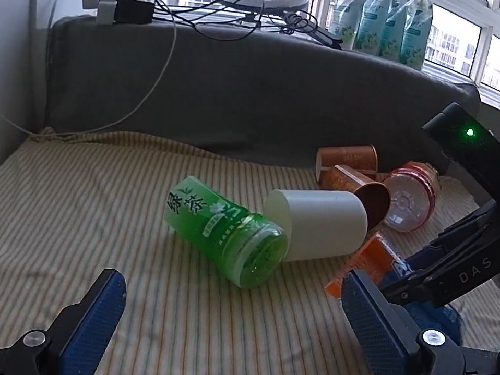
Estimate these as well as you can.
* **the green tea bottle width (real):** 5 cm
* **the white cup depth estimate:** 29 cm
* **the green tea bottle overall length:** 13 cm
* **greater camera distance (the green tea bottle, the grey backrest):** the grey backrest
